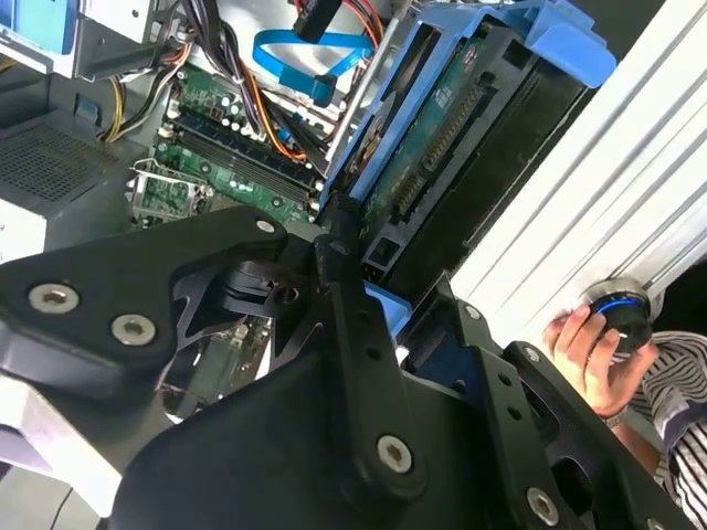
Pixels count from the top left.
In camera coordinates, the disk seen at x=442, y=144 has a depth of 11 cm.
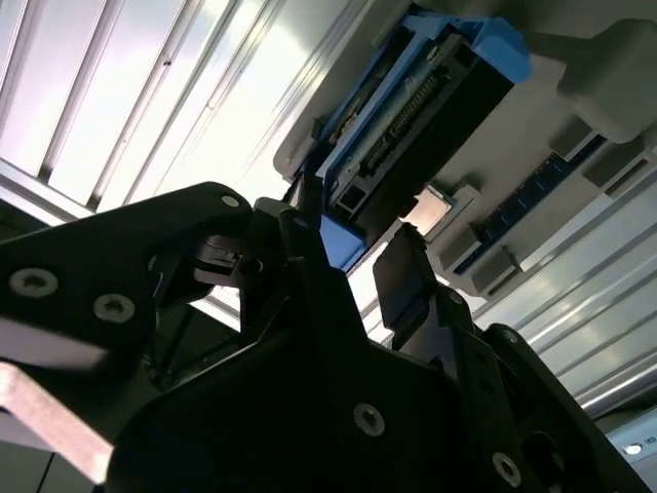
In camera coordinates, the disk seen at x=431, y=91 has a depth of 12 cm.
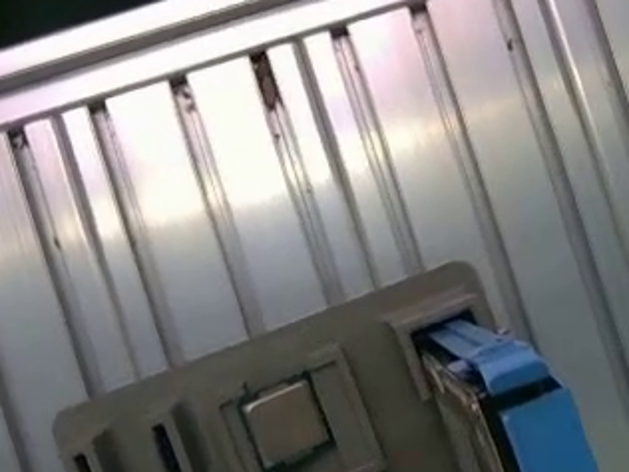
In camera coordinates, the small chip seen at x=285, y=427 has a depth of 35 cm.
